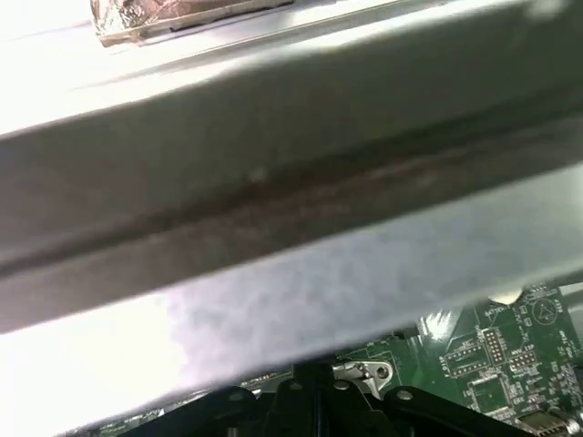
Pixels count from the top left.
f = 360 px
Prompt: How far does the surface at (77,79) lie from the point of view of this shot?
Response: 0.206 metres

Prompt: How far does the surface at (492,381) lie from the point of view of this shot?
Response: 0.170 metres

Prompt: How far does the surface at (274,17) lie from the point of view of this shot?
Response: 0.213 metres

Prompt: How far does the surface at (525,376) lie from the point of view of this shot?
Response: 0.171 metres

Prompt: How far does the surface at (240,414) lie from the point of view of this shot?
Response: 0.097 metres

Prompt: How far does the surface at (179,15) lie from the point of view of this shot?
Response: 0.204 metres

